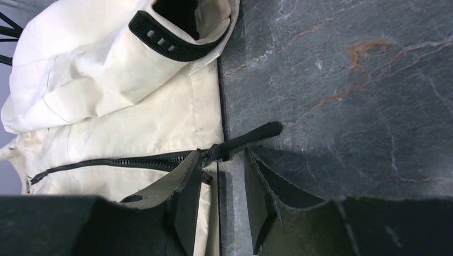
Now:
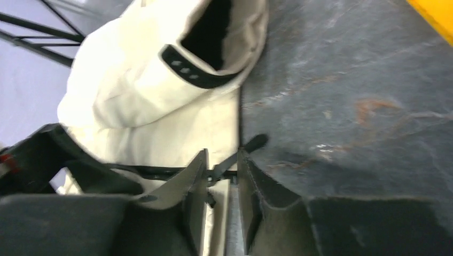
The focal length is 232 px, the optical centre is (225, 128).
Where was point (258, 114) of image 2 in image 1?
[243, 79]
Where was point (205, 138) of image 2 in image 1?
[186, 118]
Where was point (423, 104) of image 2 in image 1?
[417, 35]
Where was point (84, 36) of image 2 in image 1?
[22, 28]
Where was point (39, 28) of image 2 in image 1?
out of view
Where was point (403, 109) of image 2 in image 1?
[396, 44]
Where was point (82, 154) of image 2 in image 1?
moved
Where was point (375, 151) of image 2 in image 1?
[372, 92]
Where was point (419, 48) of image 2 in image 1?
out of view
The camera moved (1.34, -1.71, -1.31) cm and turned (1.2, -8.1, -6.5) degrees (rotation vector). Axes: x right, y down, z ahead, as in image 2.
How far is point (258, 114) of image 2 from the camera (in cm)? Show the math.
Same point in image 1: (243, 79)
Lens distortion: small
Corrected for the turn = (243, 79) rotated by (-1.2, 8.1, 6.5) degrees = (282, 87)
Shift in y = 87 - 114 = -27 px
Pixels from centre = 87 - 128 = -41 px
Depth = (focal length * move down - pixels from centre * move ahead) / shift = (232 * (-1.71) - (-41) * (-1.31)) / (-27) = (-396.72 - 53.71) / (-27) = -450.43 / (-27) = 16.7 cm
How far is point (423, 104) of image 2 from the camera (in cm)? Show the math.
Same point in image 1: (417, 35)
Lens distortion: small
Corrected for the turn = (417, 35) rotated by (-1.2, 8.1, 6.5) degrees = (489, 55)
Shift in x = 489 - 423 = 66 px
Pixels from centre = 489 - 225 = 264 px
Depth = (focal length * move right - pixels from centre * move ahead) / shift = (232 * 1.34 - 264 * (-1.31)) / 66 = (310.88 - (-345.84)) / 66 = 656.72 / 66 = 10.0 cm
